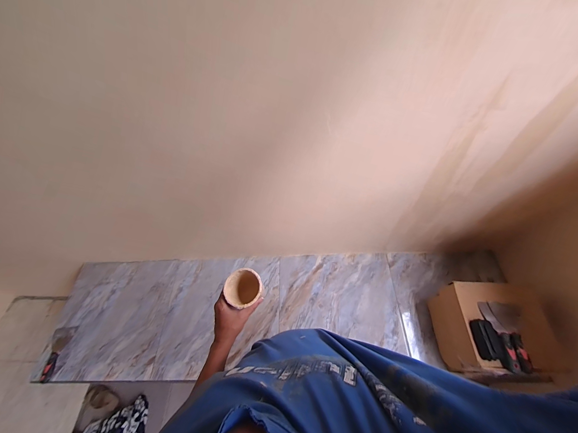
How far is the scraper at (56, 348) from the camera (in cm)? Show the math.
Edges: (70, 326), (40, 382)
True size: about 26.9 cm
Apparent size = sqrt((70 - 40)^2 + (382 - 326)^2) = 64 px
Focal length: about 240 px
Distance from the camera = focal length * true size / apparent size = 240 * 26.9 / 64 = 100.9 cm
